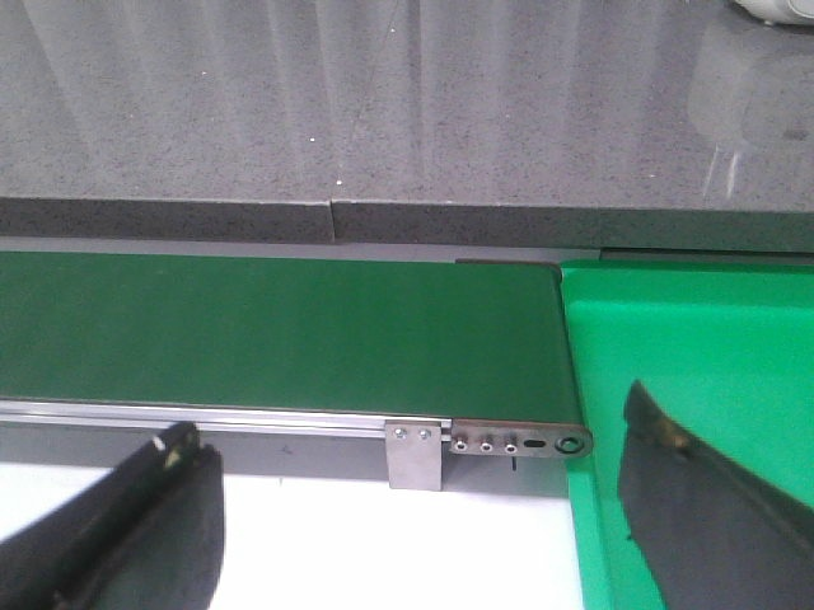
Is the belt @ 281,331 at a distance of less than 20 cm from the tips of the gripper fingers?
no
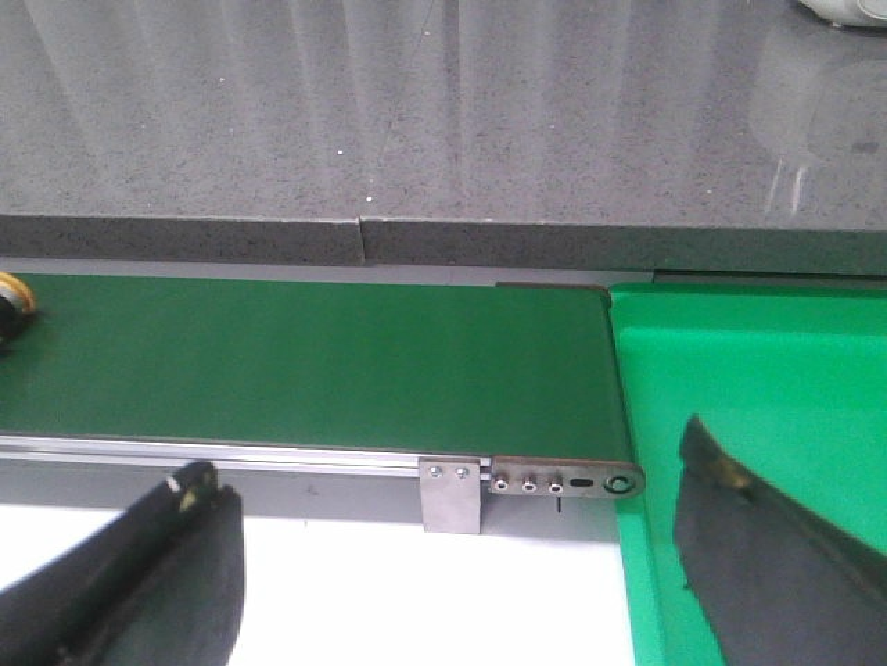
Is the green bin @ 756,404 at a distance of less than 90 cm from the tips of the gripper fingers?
yes
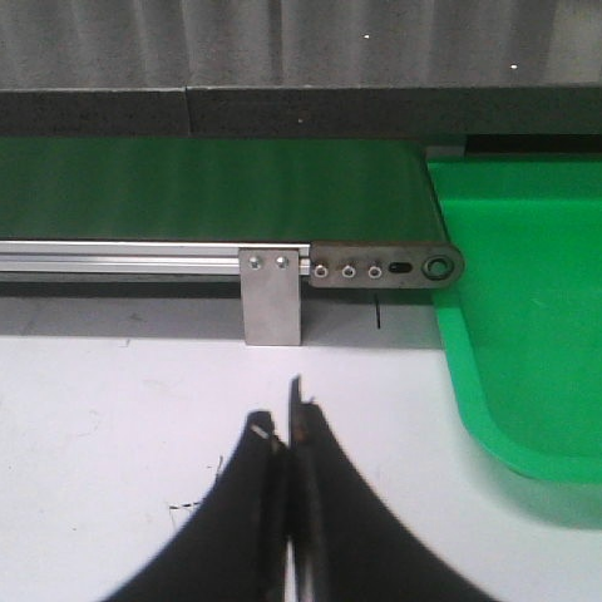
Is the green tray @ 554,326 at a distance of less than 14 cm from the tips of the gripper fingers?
no
